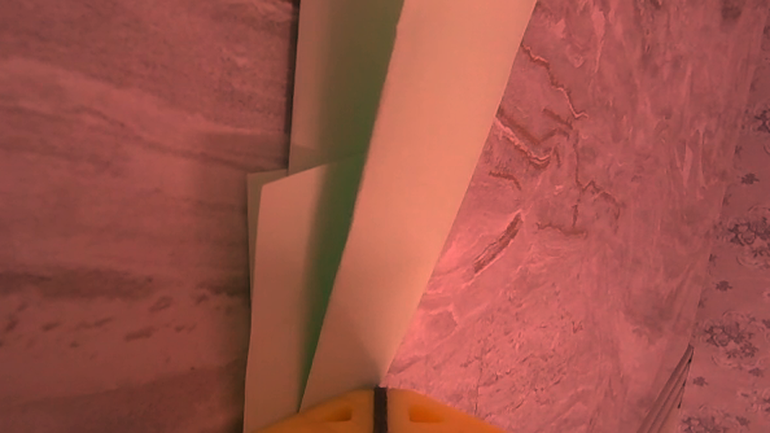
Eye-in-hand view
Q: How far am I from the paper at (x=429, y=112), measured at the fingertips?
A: 5.6 cm.
